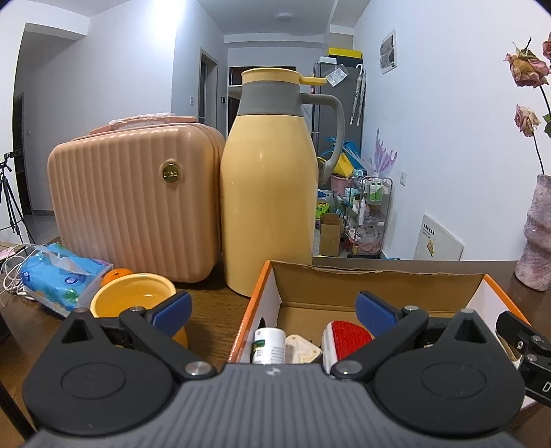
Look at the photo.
### What's the camera depth reading for point 258,34 in cm? Leave out the unit.
343.8

### Range to point 438,126 in cm? Leave out the unit.
111.6

### How do point 95,264 and point 143,85 compare, which is closer to the camera?
point 95,264

### what depth is point 154,284 at
Report lengths in cm. Leave out the unit.
26.5

